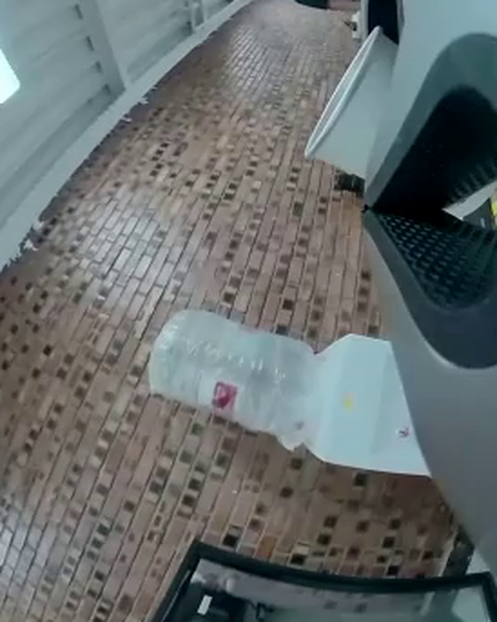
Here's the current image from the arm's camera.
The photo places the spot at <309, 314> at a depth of 110 cm.
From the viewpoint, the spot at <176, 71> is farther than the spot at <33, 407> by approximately 67 cm.
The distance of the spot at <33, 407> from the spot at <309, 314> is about 119 cm.
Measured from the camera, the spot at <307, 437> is 67 cm away.
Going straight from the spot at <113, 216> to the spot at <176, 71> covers 158 cm.
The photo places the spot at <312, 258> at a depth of 116 cm.
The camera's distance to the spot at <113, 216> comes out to 125 cm.
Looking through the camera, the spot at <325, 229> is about 120 cm away.
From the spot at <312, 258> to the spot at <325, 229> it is 17 cm.
